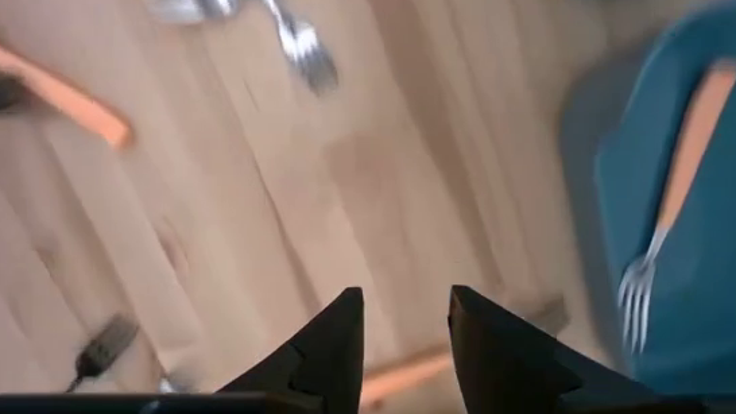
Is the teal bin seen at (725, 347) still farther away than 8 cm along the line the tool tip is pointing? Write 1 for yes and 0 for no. 1
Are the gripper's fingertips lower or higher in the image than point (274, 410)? higher
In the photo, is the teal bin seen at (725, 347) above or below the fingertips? below
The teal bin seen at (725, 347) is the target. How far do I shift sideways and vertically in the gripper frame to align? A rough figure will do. 27 cm to the right; 15 cm down
